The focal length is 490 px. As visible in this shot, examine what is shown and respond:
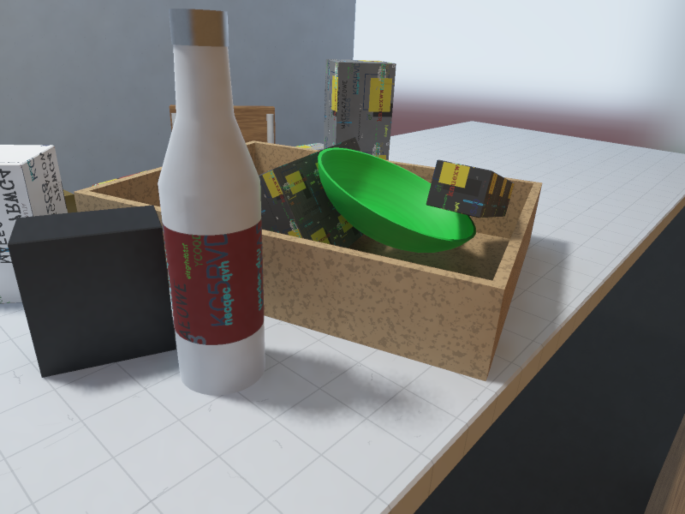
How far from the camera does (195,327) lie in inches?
12.13

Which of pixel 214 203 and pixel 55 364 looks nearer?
pixel 214 203

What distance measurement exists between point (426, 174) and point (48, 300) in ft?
1.448

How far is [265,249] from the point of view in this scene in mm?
396

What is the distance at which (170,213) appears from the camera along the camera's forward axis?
0.926 feet

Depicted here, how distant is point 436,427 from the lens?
311mm

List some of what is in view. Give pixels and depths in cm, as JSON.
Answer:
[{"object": "bottle", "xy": [211, 217], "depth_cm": 27.8}, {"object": "box", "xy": [469, 190], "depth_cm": 39.3}]

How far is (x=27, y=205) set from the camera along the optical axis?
1.288 ft

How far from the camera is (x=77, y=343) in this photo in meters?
0.338

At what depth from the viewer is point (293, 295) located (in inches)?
15.81

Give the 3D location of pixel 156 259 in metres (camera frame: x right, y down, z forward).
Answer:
(-0.128, 0.001, 0.339)

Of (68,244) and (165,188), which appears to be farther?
(68,244)

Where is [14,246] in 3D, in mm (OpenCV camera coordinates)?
(-198, -6, 298)

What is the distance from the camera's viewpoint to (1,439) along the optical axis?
0.942ft

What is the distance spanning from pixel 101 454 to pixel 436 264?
14.09 inches

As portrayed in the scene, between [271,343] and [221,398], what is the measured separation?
0.228ft

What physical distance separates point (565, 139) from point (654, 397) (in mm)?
1095
